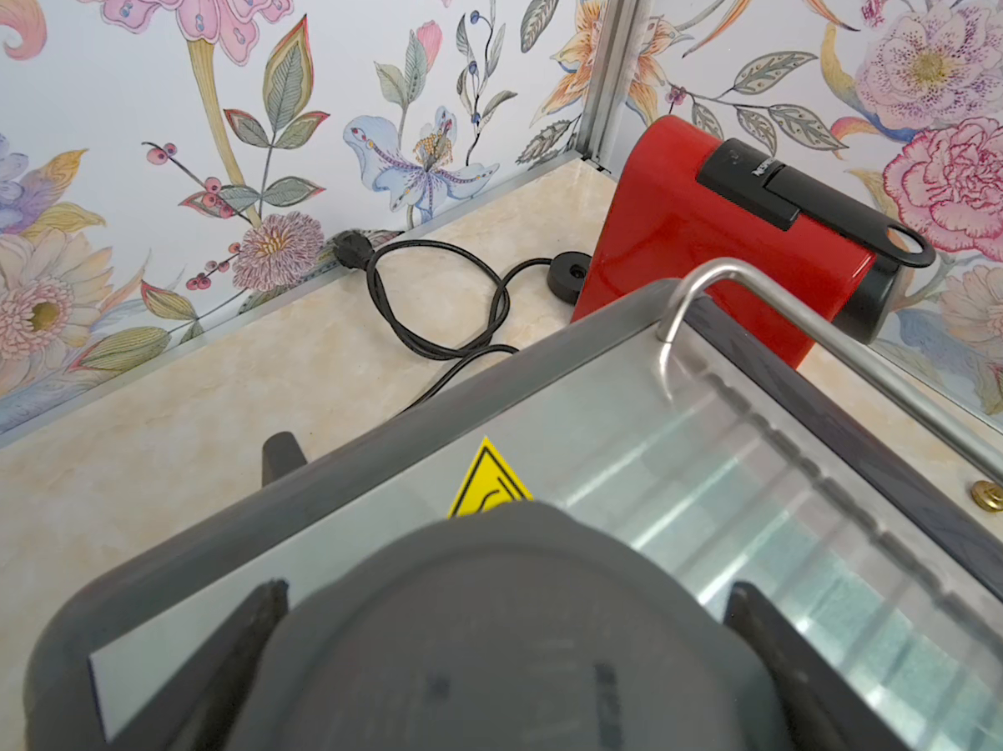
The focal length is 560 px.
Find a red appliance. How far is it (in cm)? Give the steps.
Position in the image: (708, 200)
Edges: (608, 212), (884, 310)
Size in the image = √((884 - 608)² + (310 - 212)²) = 293 px
Real size ≈ 20.2 cm
Depth = focal length · real size / size in the image = 560 · 20.2 / 293 = 38.6 cm
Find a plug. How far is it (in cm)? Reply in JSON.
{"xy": [352, 248], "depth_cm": 54.2}
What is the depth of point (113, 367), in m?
0.465
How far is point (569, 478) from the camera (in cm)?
13.6
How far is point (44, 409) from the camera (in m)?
0.440
